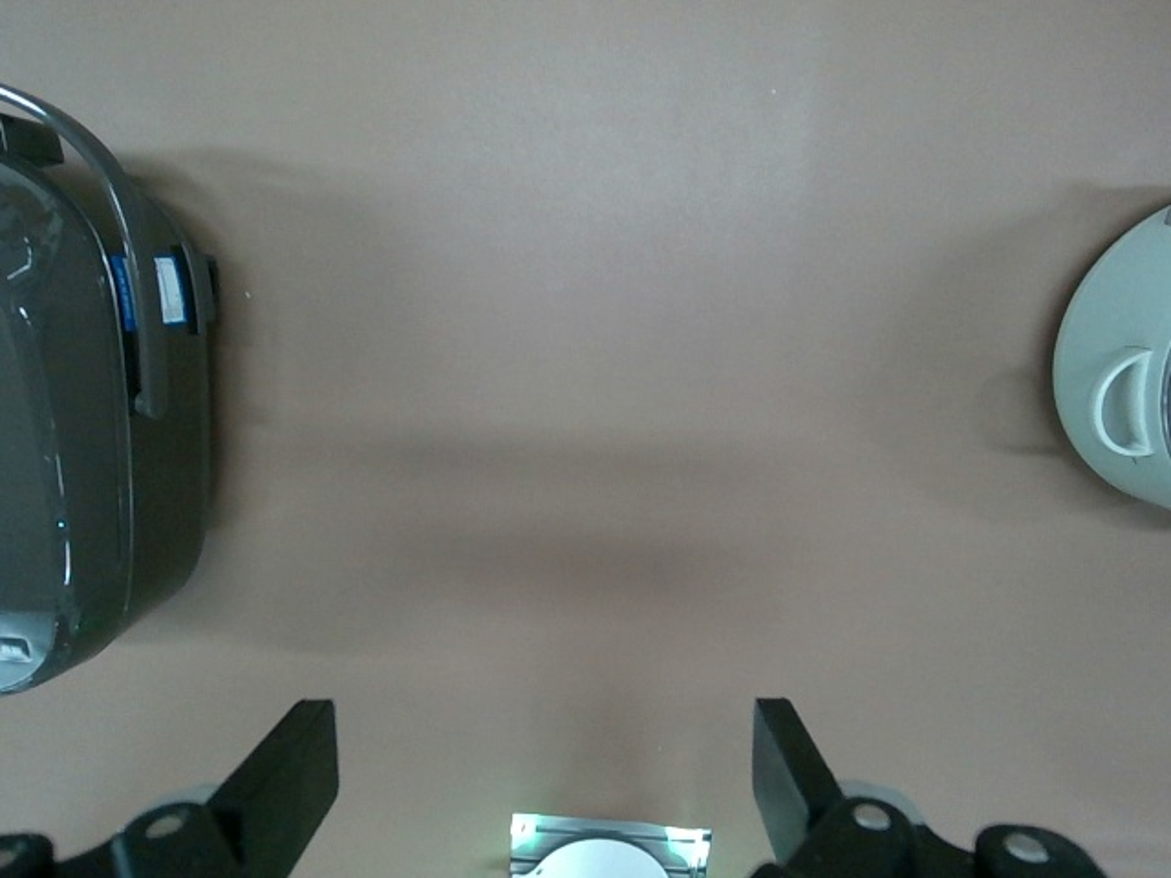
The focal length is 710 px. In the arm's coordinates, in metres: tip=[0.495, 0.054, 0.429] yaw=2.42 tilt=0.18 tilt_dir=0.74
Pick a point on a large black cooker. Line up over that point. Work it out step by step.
Large black cooker: pixel (81, 410)
Spot straight below the gripper: (587, 384)
Offset right in the picture ≈ -0.304 m
Offset up in the picture ≈ 0.019 m, ignoring height (the point only appears below the landing spot because of the viewpoint)
Picture right, in the arm's axes = (cos(yaw), sin(yaw)) = (cos(2.42), sin(2.42)) = (-0.751, 0.661)
Picture up, in the arm's axes = (-sin(yaw), cos(yaw)) = (-0.661, -0.751)
Move = offset right × picture right + offset up × picture up = -0.304 × (-0.751, 0.661) + 0.019 × (-0.661, -0.751) = (0.216, -0.215) m
New position = tip + move = (0.495, 0.054) + (0.216, -0.215) = (0.711, -0.161) m
Distance to move = √(0.216² + (-0.215)²) = 0.305 m
Lined up to begin with (within 0.02 m)? 0.305 ≥ 0.02, so no
